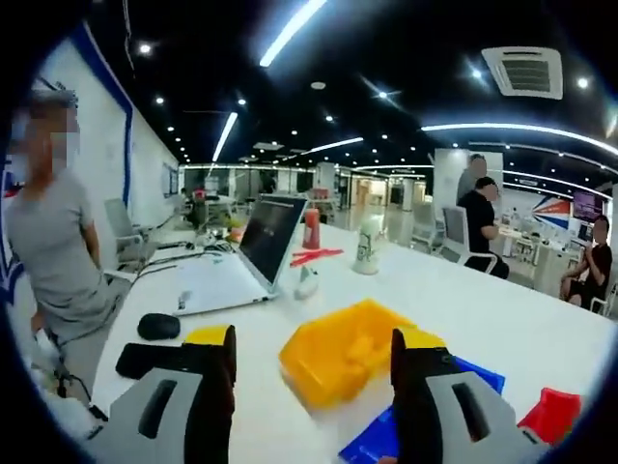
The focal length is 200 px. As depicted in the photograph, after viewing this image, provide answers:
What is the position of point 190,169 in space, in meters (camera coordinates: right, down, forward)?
(-3.679, -1.924, 5.139)

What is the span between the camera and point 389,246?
0.98m

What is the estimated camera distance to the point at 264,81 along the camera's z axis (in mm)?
2413

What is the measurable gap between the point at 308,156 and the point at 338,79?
9.400ft

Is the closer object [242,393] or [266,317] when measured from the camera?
[242,393]

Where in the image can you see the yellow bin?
(343, 353)

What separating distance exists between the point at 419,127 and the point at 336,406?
4545mm

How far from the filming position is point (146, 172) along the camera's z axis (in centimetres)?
303.5

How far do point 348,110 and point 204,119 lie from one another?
3.00 meters

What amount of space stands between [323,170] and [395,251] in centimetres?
455.9

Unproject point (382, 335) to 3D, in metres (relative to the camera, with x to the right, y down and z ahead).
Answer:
(0.107, 0.156, 0.270)

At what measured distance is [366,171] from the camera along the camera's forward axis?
503.2 cm

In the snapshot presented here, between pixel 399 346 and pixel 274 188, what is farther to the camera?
pixel 274 188

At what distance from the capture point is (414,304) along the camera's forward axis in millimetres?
455

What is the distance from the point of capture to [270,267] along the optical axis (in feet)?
1.62

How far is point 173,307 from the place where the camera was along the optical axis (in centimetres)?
36.1

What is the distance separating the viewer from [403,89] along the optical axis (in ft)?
7.43

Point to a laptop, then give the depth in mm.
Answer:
[256, 251], 593 mm

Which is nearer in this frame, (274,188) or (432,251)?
(432,251)
